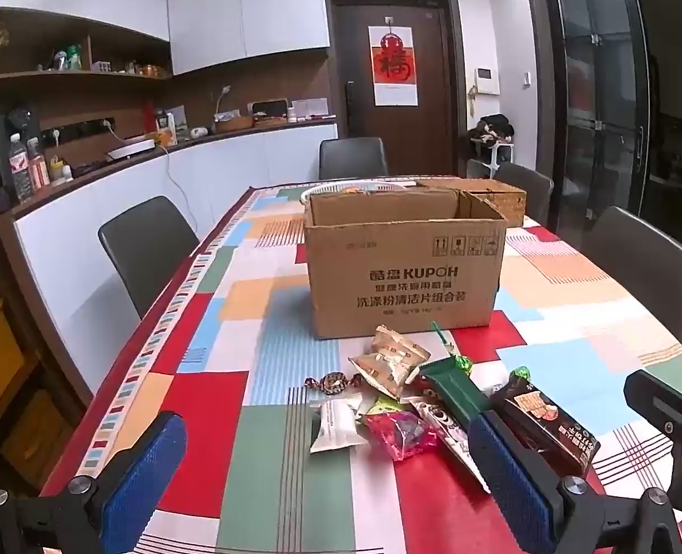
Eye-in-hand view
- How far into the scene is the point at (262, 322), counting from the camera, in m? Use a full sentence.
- In this image, the depth of the point at (262, 322) is roughly 0.472 metres.
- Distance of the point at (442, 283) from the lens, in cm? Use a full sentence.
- From the viewpoint of this photo, the point at (442, 283) is 39.1 centimetres away.
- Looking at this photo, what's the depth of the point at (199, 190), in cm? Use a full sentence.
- The point at (199, 190) is at a depth of 198.3 centimetres.
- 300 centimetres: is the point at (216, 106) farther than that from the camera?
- Nope.
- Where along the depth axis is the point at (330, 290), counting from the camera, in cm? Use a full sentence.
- Seen from the camera, the point at (330, 290) lies at a depth of 38.9 centimetres.
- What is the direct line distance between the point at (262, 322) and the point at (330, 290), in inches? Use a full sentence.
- In the real scene, the point at (262, 322) and the point at (330, 290) are separated by 5.4 inches, point to point.
